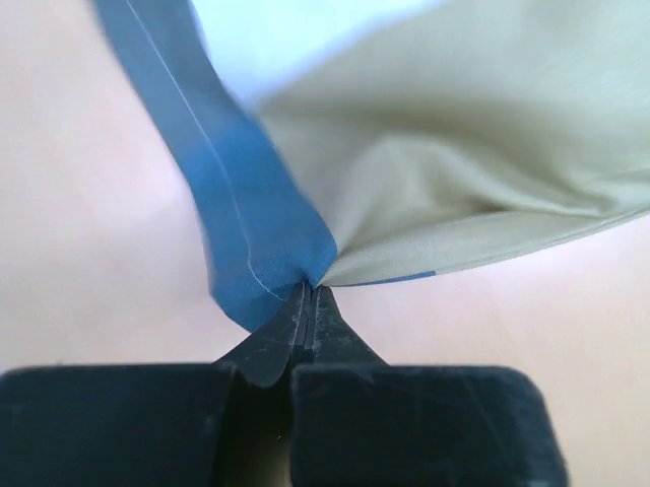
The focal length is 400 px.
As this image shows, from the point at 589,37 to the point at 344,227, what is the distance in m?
0.16

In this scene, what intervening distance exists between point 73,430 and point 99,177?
0.761 ft

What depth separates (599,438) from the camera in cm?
27.4

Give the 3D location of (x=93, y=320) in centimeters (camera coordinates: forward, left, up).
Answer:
(24.1, 14.4, -4.4)

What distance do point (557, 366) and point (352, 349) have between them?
23.8cm

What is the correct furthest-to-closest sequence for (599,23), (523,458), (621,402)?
(621,402), (599,23), (523,458)

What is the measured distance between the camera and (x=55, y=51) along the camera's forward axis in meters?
0.21

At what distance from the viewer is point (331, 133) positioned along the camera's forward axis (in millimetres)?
220

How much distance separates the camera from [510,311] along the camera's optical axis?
25.4 cm

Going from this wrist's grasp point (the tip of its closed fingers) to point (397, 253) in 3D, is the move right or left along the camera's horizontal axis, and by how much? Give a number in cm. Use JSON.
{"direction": "right", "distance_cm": 4.6}

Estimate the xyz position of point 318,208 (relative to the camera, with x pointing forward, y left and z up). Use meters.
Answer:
(0.226, 0.006, 0.022)

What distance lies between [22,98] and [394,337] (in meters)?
0.26

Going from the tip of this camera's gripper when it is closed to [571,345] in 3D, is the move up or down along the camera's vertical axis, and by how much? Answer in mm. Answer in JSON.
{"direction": "down", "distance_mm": 49}

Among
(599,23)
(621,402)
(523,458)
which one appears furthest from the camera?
(621,402)

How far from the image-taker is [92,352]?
245 mm

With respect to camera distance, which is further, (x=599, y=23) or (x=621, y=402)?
(x=621, y=402)

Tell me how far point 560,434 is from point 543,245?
13.9cm

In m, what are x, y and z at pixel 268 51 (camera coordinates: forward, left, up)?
(0.209, 0.032, 0.104)

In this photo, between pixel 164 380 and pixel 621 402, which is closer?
pixel 164 380

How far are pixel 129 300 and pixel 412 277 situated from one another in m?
0.17

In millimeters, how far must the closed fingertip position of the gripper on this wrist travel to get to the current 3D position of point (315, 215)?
84

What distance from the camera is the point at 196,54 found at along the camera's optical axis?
0.21 meters

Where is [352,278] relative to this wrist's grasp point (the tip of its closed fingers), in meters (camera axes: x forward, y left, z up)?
(0.089, -0.020, -0.002)

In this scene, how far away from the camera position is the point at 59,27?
211 mm

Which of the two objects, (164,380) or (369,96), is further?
(369,96)

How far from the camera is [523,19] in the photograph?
0.20 meters

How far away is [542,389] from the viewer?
26.5cm
